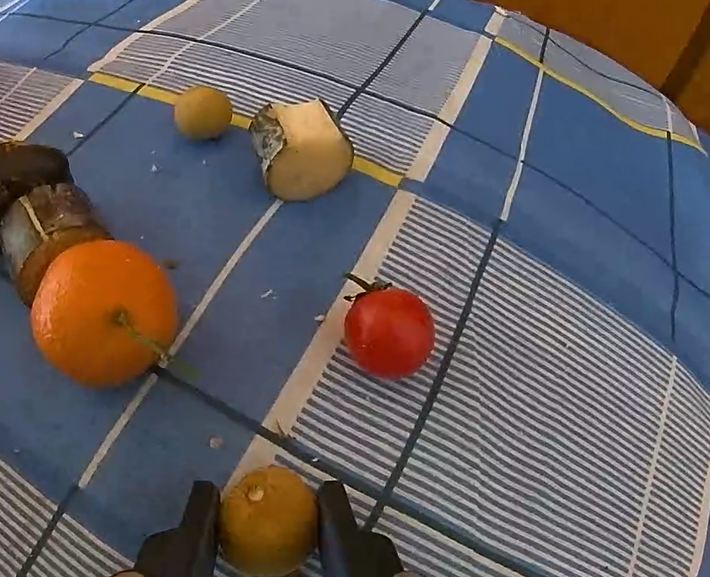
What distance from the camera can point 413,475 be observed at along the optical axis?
0.13 metres

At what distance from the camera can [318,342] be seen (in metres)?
0.14

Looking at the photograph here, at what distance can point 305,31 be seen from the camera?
0.23m

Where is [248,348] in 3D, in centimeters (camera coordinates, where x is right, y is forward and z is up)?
(-3.2, 13.9, -1.8)

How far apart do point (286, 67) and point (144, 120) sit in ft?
0.24

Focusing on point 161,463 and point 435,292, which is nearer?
point 161,463

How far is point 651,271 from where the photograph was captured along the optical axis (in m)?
0.19

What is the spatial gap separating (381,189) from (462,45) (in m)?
0.14

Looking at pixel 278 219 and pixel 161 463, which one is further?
pixel 278 219

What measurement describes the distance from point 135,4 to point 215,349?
0.830 feet

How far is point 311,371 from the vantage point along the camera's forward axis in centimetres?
13.8

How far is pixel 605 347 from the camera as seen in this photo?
162 mm

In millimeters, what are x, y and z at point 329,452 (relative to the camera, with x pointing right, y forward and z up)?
(-6, 127, -46)

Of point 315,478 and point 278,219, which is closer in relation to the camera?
point 315,478

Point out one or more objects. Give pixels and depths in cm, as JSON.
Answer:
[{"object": "small yellowish fruit", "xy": [270, 531], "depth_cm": 9.5}, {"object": "tomato", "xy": [389, 330], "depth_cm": 12.8}]

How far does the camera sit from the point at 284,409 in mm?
131

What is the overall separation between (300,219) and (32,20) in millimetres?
264

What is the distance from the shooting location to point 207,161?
175 millimetres
